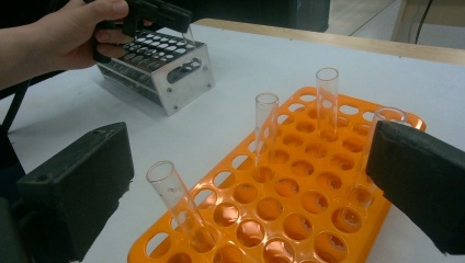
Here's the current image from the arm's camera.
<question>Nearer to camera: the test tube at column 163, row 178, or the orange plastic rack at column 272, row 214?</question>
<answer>test tube</answer>
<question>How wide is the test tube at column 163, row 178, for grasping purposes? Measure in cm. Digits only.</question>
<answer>1.4</answer>
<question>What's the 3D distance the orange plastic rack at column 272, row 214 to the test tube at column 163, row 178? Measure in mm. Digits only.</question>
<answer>91</answer>
